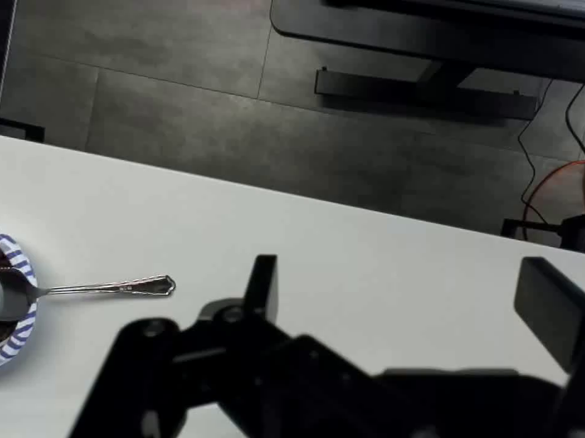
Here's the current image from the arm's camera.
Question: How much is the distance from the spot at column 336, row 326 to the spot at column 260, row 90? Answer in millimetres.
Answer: 989 mm

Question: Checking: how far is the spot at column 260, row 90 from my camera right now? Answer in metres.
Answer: 1.287 m

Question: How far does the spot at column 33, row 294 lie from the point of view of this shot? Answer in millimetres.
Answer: 412 mm

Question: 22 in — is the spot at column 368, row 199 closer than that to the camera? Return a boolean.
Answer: false

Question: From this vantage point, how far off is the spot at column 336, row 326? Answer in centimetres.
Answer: 42.7 cm

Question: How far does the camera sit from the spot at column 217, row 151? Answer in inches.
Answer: 51.3 in

